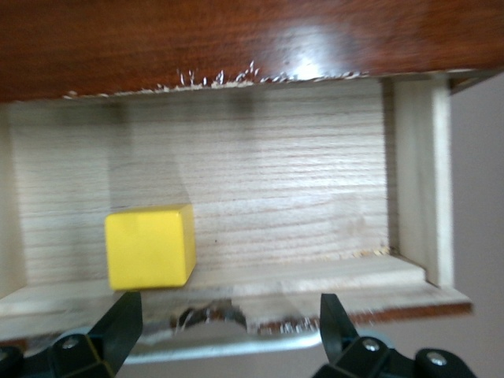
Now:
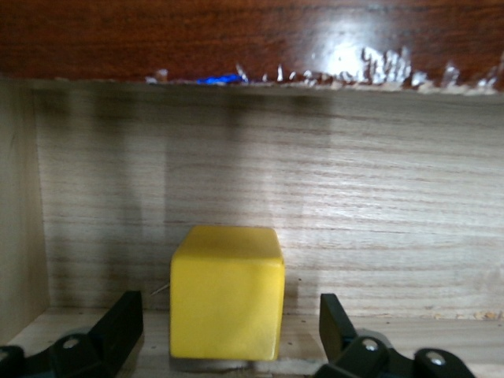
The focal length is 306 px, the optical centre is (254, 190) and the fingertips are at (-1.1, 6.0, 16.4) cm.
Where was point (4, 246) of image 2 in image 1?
out of view
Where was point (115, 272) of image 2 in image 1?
[77, 250]
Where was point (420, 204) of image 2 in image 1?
[294, 174]
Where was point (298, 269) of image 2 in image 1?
[213, 233]
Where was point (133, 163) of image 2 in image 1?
[84, 167]
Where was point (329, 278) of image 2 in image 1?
[237, 237]
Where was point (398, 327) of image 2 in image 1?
[292, 267]
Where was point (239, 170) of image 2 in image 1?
[160, 164]
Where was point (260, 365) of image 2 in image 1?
[180, 295]
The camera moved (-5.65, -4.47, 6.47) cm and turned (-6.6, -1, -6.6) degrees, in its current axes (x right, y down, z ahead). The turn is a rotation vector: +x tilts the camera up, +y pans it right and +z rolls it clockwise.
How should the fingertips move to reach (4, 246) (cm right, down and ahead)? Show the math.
In image 1: out of view, so can't triangulate
Depth: about 14.6 cm
Right of the camera: about -12.1 cm
Down from the camera: about 2.7 cm
From the fingertips = (right, down, depth) - fingertips = (-12.1, 2.7, 14.6) - (-1.1, 6.0, 16.4) = (-11.0, -3.3, -1.8) cm
Between the fingers? no
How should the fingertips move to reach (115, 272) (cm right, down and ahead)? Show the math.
In image 1: (77, 250)
Lens distortion: small
Corrected for the turn = (77, 250) rotated by (6.6, 1, 6.6) degrees = (83, 194)
Parallax in y = 194 - 272 = -78 px
Pixels from centre = 194 - 190 = 4 px
Depth = (focal length * move down - pixels from centre * move ahead) / parallax = (306 * (-4.47) - 4 * 6.47) / (-78) = (-1367.82 - 25.88) / (-78) = -1393.7 / (-78) = 17.9 cm
Right of the camera = (x - centre x) * depth / focal length = (115 - 254) * 17.9 / 306 = -8.1 cm
Down from the camera = (y - centre y) * depth / focal length = (272 - 190) * 17.9 / 306 = 4.8 cm
From the fingertips = (right, down, depth) - fingertips = (-8.1, 4.8, 17.9) - (-1.1, 6.0, 16.4) = (-7.0, -1.2, 1.5) cm
Between the fingers? no
